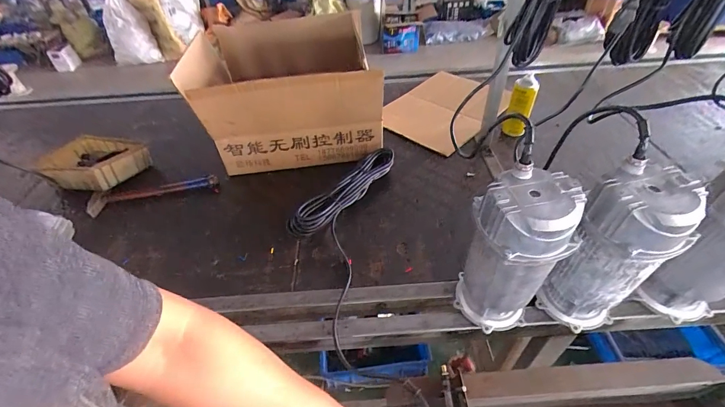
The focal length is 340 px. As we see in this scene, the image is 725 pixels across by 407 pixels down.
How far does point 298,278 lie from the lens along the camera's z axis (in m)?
0.73

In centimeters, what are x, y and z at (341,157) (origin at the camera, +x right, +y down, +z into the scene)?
(-6.0, -13.2, 98.6)

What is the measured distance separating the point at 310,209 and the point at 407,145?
410 mm

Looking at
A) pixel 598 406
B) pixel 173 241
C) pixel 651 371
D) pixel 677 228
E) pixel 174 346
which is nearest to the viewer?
pixel 174 346

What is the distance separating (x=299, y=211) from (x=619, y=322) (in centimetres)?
67.8

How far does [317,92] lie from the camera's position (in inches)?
31.47

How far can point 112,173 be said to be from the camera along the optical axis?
93.6 centimetres

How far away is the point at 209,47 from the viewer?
1049 mm

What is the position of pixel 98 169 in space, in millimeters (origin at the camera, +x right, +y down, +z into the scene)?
(-711, -92, 923)

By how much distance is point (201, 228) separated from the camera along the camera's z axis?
0.89 meters

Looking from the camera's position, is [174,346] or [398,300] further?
[398,300]

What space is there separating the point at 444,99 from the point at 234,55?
79.6 centimetres

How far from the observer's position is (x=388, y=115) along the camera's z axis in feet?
3.85

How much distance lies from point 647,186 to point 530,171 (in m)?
0.15

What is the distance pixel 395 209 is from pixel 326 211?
0.575 feet

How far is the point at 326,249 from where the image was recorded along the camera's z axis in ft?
2.55

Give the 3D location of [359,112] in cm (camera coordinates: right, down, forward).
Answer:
(-0.7, -23.3, 87.4)

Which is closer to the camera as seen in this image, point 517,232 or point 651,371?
point 517,232

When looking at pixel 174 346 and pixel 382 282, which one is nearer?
pixel 174 346

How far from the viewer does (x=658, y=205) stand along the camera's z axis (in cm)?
43.8

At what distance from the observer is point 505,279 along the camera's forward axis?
1.696 ft

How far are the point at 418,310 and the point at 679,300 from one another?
18.03 inches

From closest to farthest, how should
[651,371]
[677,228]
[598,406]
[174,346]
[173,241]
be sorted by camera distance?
[174,346]
[677,228]
[651,371]
[598,406]
[173,241]
